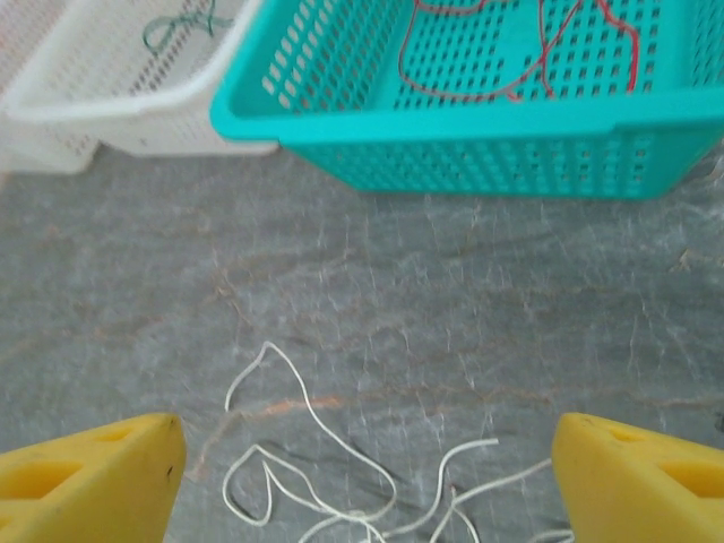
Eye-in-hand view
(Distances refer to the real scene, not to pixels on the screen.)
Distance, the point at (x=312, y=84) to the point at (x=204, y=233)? Roughly 6.0 inches in a straight line.
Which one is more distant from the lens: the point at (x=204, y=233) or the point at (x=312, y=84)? The point at (x=204, y=233), I'd say.
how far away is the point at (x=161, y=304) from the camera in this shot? It's roughly 13.6 inches from the lens.
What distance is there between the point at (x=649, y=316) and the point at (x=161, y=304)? My estimate is 12.9 inches.
